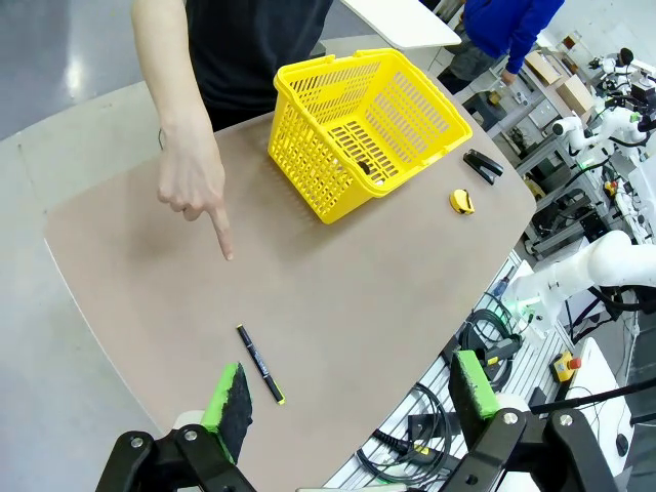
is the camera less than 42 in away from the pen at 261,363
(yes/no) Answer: yes
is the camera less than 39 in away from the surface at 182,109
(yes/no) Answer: yes
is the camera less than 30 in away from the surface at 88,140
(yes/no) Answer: no
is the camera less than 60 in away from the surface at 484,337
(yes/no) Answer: yes
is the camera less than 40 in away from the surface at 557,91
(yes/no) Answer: no
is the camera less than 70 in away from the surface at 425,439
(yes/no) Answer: yes
